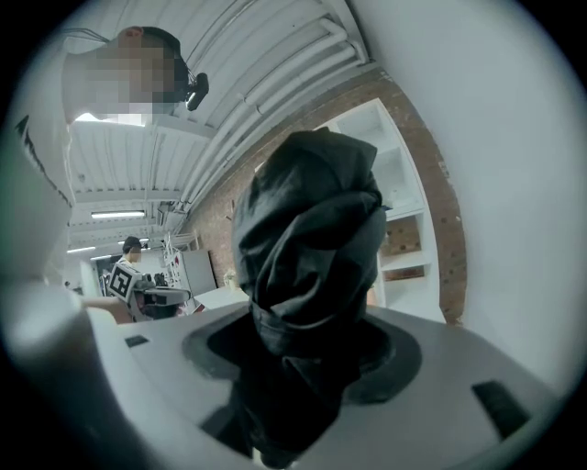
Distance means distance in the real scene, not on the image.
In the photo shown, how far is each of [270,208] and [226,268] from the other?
2.482 m

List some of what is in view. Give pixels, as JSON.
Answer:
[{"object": "folded black umbrella", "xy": [307, 274]}]

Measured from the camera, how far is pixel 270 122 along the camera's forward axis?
4.155 ft

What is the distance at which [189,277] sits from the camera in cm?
200.2

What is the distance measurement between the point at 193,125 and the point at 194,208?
2.226 m

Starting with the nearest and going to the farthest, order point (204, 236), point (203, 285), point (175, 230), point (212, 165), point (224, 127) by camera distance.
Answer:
point (224, 127) → point (212, 165) → point (203, 285) → point (204, 236) → point (175, 230)

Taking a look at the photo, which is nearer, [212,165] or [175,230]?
[212,165]

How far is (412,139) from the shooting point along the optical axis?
2.236ft

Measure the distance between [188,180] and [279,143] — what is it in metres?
2.268

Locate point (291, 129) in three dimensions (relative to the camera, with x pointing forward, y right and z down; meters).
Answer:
(1.211, -0.072, -1.037)

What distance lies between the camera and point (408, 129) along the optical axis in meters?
0.681

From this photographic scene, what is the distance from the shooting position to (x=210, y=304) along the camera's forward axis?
1.347 meters

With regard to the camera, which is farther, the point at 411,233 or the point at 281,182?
the point at 411,233

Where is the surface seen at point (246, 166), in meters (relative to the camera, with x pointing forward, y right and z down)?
(1.635, -0.673, -0.857)

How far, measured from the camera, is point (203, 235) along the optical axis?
2.648 m

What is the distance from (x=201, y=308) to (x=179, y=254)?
1.076 meters

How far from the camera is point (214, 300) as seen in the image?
146.7cm

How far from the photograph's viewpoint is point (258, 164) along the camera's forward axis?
59.10 inches
